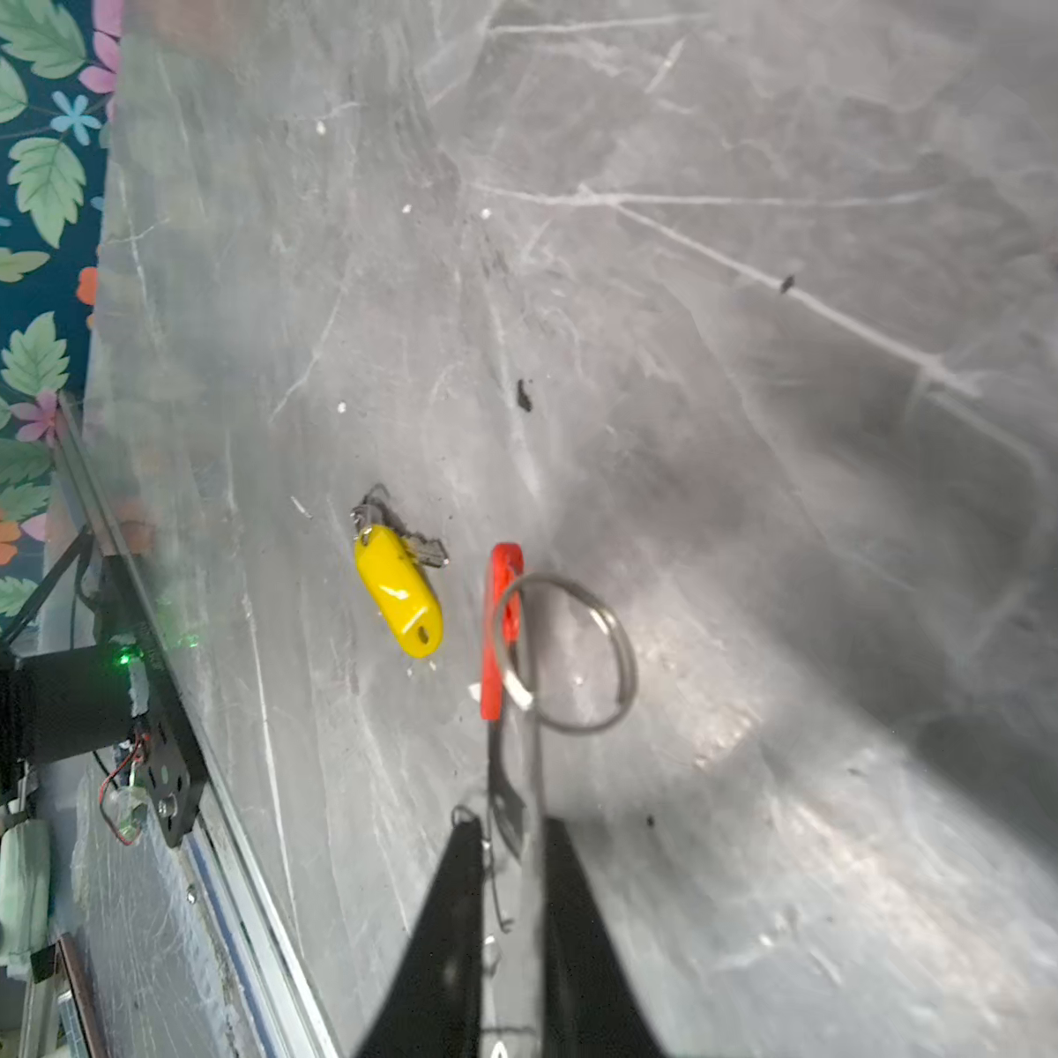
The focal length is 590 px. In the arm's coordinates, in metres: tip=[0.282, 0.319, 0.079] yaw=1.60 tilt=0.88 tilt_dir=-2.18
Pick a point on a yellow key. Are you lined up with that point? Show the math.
Yellow key: at (391, 575)
Spot straight below the gripper: (686, 741)
Error right in the picture ≈ -0.103 m
Error up in the picture ≈ 0.031 m
Picture right, in the arm's axes = (cos(yaw), sin(yaw)) = (cos(1.60), sin(1.60)) = (-0.029, 1.000)
Picture up, in the arm's axes = (-sin(yaw), cos(yaw)) = (-1.000, -0.029)
Move = error right × picture right + error up × picture up = -0.103 × (-0.029, 1.000) + 0.031 × (-1.000, -0.029) = (-0.028, -0.104) m
New position = tip + move = (0.282, 0.319) + (-0.028, -0.104) = (0.254, 0.215) m
Distance to move = √((-0.028)² + (-0.104)²) = 0.108 m
Lined up (within 0.02 m)? 0.108 ≥ 0.02, so no
